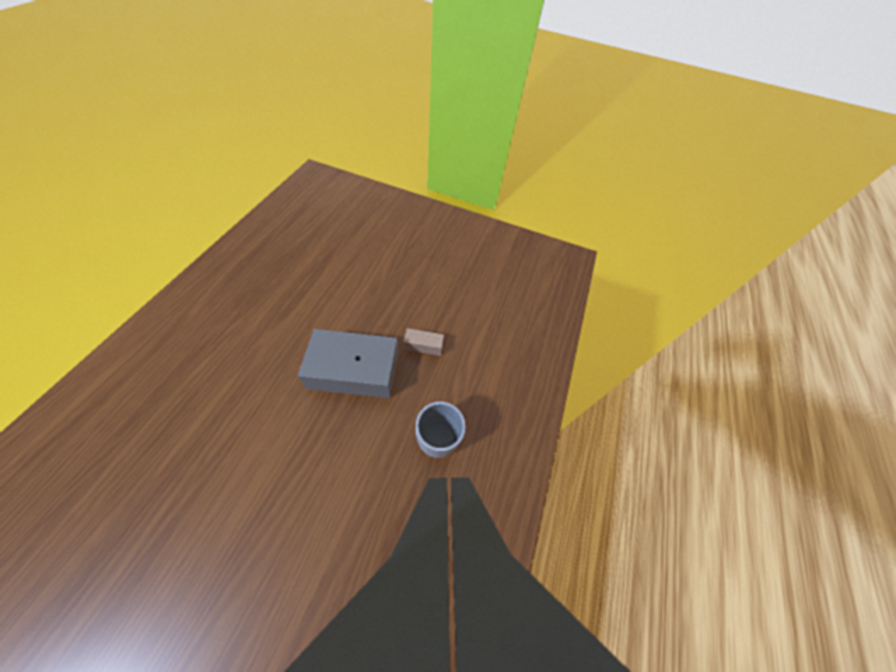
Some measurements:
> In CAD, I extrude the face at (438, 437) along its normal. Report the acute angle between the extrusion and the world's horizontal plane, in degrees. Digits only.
90
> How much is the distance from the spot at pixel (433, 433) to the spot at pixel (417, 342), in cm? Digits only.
11.9
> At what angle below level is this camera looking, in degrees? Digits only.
58
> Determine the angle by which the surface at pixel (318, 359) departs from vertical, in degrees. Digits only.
90
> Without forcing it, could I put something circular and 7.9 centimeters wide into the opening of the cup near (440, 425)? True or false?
False
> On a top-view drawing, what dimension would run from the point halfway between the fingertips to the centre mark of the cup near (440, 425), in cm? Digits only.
9.1
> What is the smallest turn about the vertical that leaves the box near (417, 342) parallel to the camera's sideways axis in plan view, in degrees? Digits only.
9
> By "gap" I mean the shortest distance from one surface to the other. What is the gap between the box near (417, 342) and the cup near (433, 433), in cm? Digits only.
9.0
